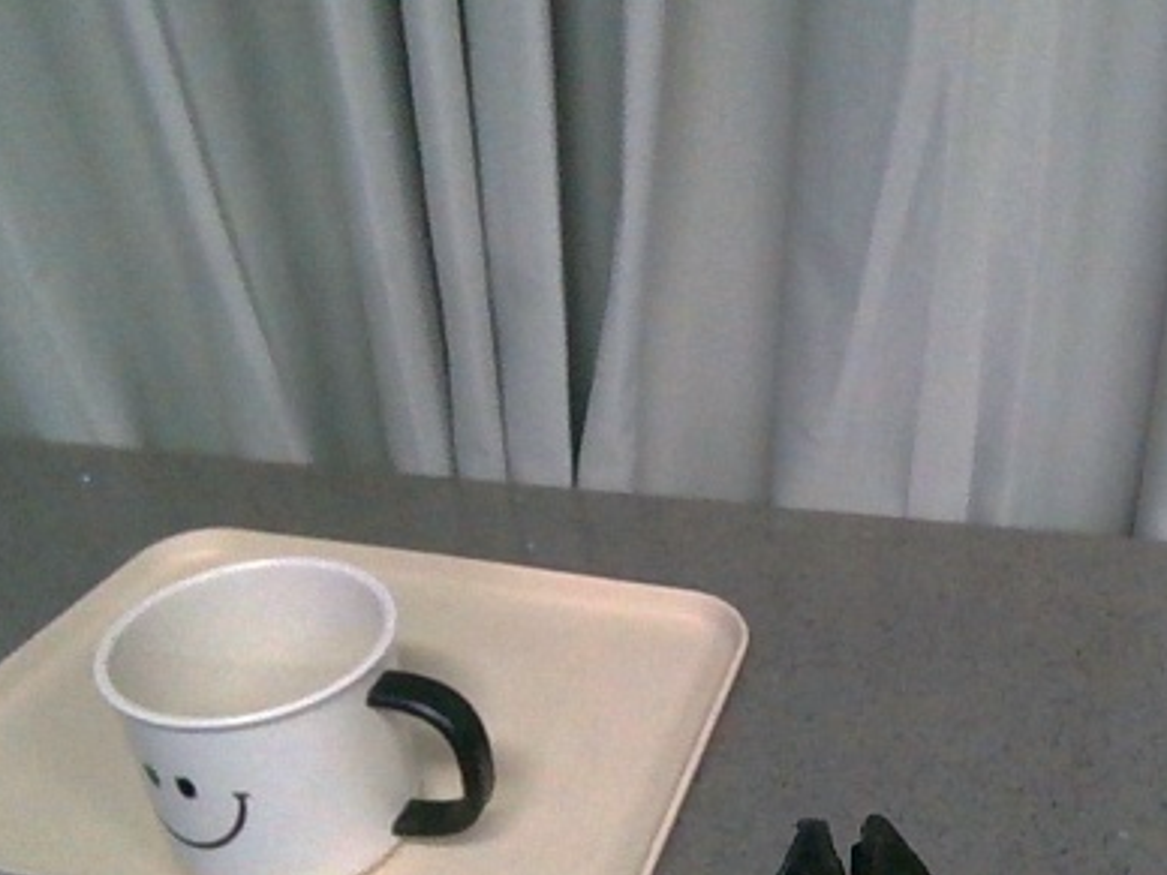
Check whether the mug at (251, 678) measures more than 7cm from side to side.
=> Yes
